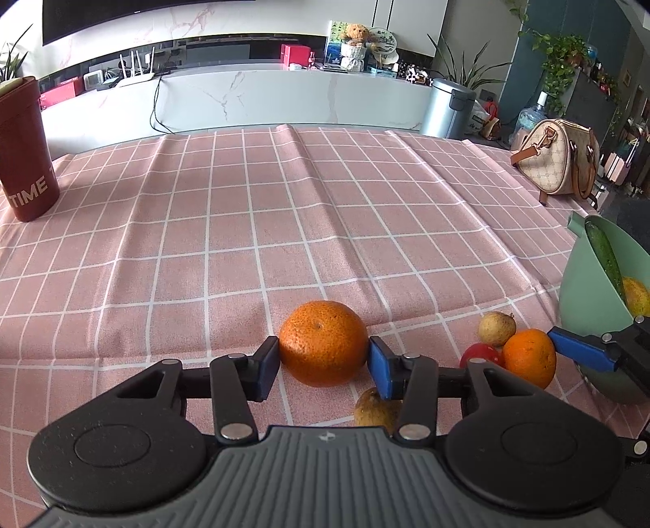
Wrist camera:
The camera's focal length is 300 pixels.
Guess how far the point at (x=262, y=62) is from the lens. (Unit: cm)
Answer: 135.8 centimetres
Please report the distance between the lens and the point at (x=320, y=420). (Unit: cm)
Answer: 14.4 centimetres
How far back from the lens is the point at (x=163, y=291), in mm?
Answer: 183 millimetres
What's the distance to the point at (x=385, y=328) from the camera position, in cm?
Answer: 19.0 centimetres
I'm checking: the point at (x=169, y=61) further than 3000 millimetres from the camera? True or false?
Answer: false
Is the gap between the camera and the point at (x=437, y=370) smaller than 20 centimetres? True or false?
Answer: true
